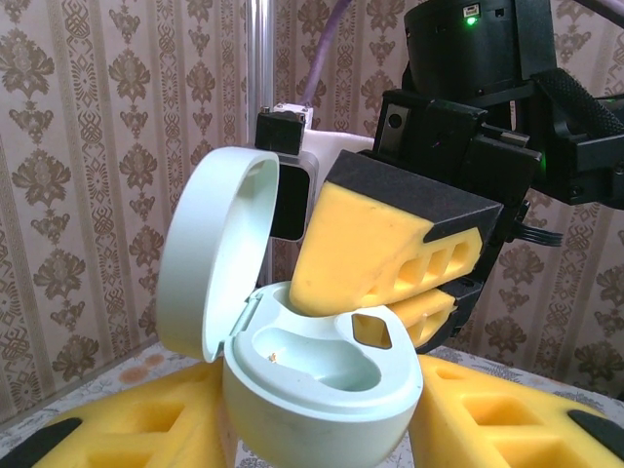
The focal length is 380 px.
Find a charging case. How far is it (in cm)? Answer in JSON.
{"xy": [322, 390], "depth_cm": 6.1}
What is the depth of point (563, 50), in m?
0.542
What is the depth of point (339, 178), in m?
0.114
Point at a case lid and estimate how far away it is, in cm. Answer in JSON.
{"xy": [219, 229], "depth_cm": 5.9}
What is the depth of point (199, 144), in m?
0.705
